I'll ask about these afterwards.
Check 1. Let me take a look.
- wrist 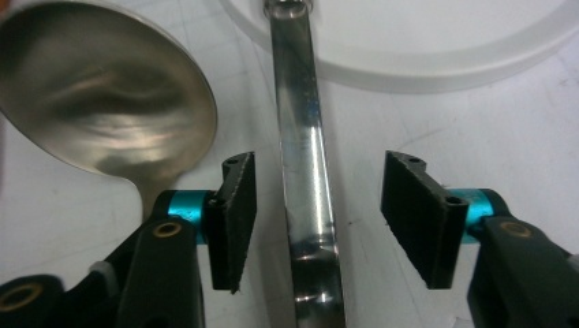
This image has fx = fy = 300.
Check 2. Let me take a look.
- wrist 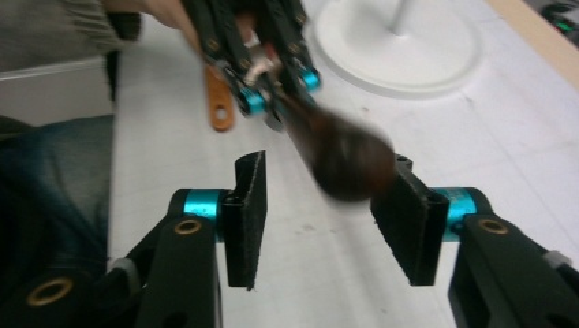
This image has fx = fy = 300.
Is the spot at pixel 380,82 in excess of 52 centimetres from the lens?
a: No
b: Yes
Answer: a
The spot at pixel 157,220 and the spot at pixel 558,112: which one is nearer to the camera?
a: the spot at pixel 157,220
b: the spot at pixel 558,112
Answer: a
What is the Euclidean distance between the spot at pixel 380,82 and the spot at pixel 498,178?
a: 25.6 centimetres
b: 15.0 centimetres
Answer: b
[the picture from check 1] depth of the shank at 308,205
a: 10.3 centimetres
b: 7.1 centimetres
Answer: a
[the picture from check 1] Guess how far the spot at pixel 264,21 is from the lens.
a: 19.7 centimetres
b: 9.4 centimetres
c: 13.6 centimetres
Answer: c
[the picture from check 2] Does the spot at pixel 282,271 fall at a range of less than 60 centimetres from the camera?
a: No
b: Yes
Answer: b
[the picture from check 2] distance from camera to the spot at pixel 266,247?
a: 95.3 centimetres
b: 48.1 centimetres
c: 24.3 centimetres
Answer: c
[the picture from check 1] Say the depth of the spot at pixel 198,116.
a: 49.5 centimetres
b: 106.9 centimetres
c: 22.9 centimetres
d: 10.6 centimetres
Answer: d
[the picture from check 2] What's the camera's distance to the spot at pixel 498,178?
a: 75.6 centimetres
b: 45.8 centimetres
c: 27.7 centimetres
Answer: c
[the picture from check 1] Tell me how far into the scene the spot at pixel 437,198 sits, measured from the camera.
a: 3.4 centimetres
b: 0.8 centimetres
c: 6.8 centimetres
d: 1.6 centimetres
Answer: c
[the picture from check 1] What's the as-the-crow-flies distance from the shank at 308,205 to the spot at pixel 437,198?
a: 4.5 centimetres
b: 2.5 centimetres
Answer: a
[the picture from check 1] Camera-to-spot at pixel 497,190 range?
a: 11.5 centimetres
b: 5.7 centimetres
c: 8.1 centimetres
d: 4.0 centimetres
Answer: a
